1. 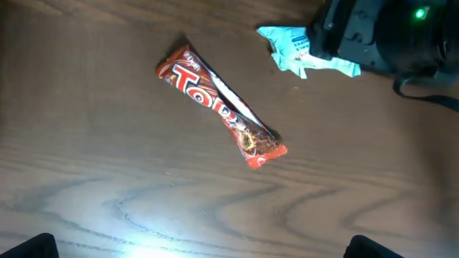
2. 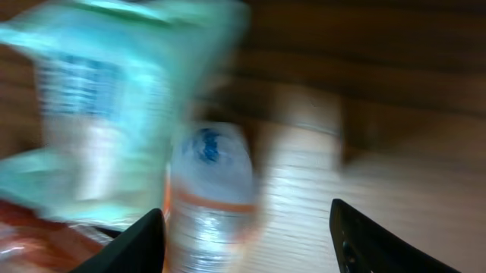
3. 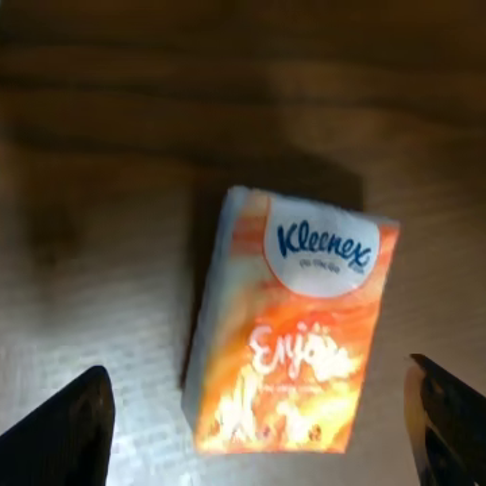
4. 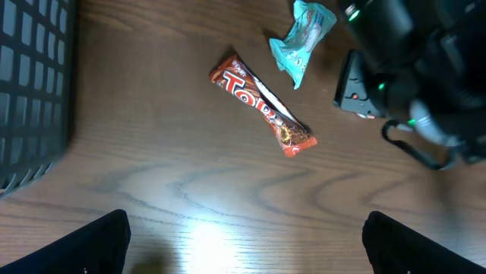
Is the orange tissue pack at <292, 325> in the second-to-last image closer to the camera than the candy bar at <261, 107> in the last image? Yes.
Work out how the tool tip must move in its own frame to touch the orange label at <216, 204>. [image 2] Left: 10 millimeters, up: 4 millimeters, forward: 7 millimeters.
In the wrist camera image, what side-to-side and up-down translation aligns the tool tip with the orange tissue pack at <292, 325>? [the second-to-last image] Right: 11 millimeters, up: 3 millimeters.
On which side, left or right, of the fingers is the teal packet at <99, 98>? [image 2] Left.
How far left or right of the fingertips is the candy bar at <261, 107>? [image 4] Right: 22 millimeters.
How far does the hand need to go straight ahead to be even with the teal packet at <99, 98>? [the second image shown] 34 millimeters.
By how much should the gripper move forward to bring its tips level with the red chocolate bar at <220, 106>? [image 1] 245 millimeters.
